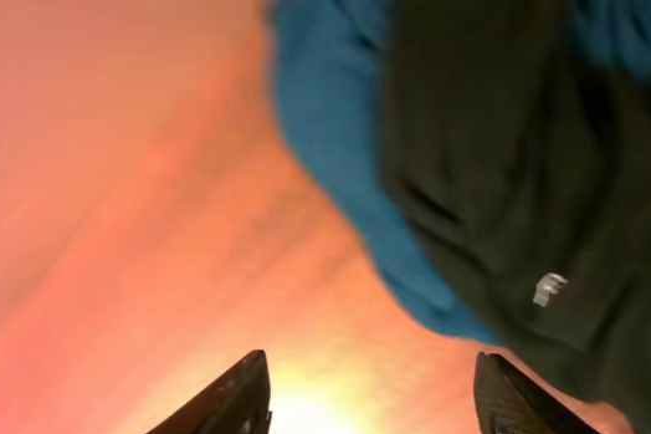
Question: Distance the end effector must still advance to come level with the black garment at (582, 175), in m?
Answer: 0.121 metres

Question: To center the gripper on the blue garment at (331, 31), go left or right?
Answer: Left

Question: Which way should you move, and how far in each direction, so you point directly at the black garment at (582, 175), in m?
Answer: Right: 0.100 metres / up: 0.009 metres

Question: How far is the blue garment at (331, 31) beyond where the jaws currently end, along the gripper axis, in m?
Answer: 0.305 metres

